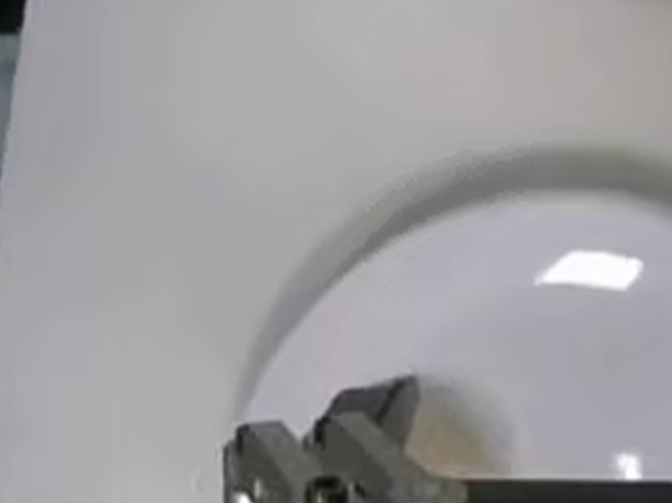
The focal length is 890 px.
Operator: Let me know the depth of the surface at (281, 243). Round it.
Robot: 44 cm
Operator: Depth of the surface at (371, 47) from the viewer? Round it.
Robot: 43 cm
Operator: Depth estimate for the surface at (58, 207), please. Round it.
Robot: 46 cm
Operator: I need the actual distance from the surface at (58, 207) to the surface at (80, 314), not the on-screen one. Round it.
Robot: 5 cm
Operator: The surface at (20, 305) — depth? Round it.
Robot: 46 cm
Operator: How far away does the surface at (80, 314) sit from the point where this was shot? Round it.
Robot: 46 cm
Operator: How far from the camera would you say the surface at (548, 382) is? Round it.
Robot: 42 cm
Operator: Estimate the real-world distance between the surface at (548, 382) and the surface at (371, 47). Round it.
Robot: 18 cm
